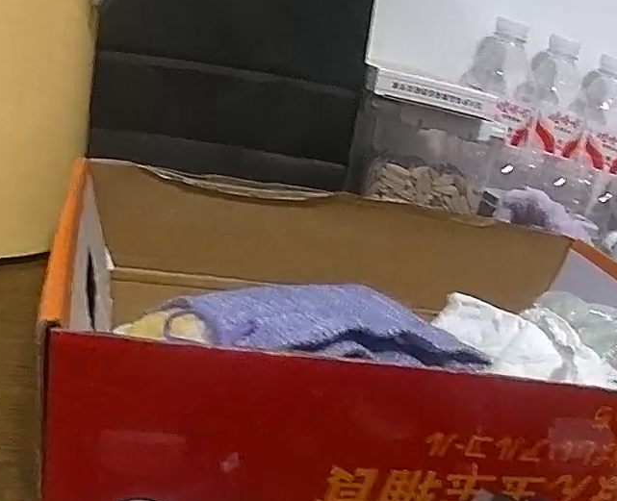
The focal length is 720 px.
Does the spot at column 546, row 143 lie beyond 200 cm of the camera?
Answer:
No
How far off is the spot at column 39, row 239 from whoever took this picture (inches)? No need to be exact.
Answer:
I'd estimate 17 in.
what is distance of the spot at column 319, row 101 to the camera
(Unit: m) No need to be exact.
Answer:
That's 0.57 m.
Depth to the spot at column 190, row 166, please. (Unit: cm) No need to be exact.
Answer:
The spot at column 190, row 166 sits about 57 cm away.
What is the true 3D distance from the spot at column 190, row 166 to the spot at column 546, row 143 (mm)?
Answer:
Roughly 354 mm in a straight line.
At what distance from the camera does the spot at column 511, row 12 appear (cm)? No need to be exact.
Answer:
70 cm, roughly.
